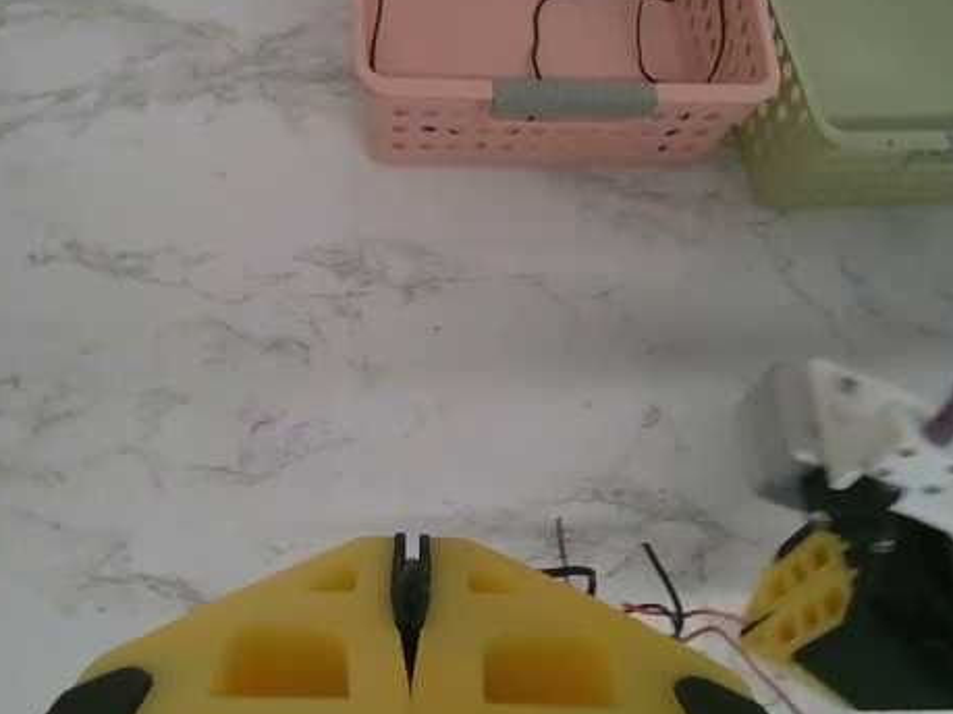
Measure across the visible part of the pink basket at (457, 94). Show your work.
Actual size ≈ 22.8 cm
Opposite edges: (358, 3), (765, 3)
Size in the image = 765 - 358 = 407 px
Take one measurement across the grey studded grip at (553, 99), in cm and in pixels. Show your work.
Actual size ≈ 7.8 cm
Opposite edges: (495, 99), (657, 99)
Size in the image = 657 - 495 = 162 px
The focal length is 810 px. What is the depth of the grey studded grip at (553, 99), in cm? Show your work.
Distance from the camera = focal length * actual size / size in the image = 810 * 7.8 / 162 = 39.0 cm
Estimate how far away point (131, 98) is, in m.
0.47
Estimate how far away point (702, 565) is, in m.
0.39
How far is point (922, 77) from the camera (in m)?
0.51
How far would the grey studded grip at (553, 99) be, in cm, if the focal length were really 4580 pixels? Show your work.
Distance from the camera = focal length * actual size / size in the image = 4580 * 7.8 / 162 = 220.5 cm
